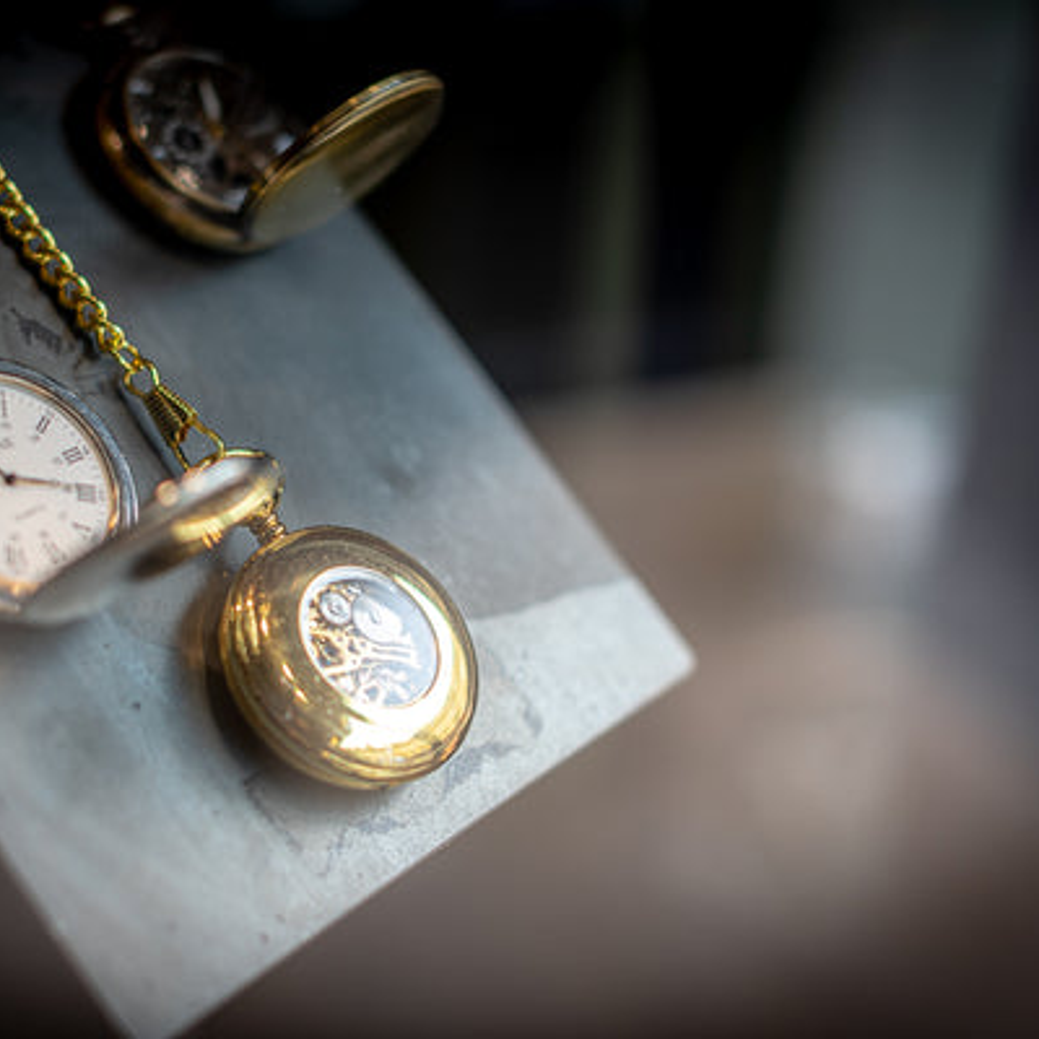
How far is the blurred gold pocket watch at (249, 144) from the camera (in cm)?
34.8
